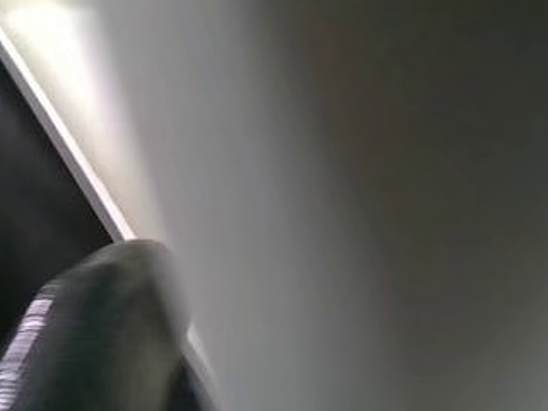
What distance is the spot at x=424, y=275 from the camera at in millimeters?
Answer: 59
Depth to the spot at x=219, y=178, please. Answer in millimeters.
Answer: 64
What is the distance between the camera and the spot at x=77, y=341 in millimeters?
Answer: 66
what is distance of the spot at x=70, y=384 to the camera
Answer in millimeters.
Answer: 63
How far apart, point to point, are the spot at x=303, y=241 and the spot at x=77, y=341 in millimeters?
Answer: 24
What depth does the camera see the spot at x=303, y=241 at in millimeters?
Answer: 62
